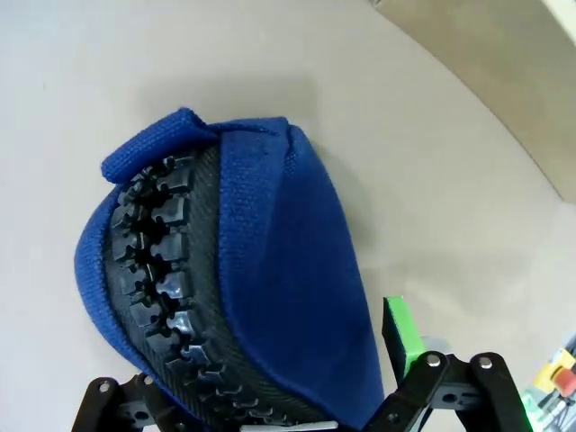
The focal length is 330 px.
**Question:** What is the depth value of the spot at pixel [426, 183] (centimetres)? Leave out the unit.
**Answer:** 15.5

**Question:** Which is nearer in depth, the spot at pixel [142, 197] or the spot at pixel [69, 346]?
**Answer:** spot at pixel [142, 197]

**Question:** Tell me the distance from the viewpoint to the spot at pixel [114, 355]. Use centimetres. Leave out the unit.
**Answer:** 16.2

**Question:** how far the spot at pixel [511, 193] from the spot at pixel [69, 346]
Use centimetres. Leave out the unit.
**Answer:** 28.3

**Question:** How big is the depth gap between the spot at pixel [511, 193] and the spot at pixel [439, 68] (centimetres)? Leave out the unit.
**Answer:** 2.3

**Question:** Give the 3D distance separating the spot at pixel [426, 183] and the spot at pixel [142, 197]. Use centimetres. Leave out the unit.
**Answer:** 13.2

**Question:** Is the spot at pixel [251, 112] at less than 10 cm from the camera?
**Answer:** No.

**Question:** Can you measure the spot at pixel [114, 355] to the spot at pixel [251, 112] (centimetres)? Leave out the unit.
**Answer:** 15.6

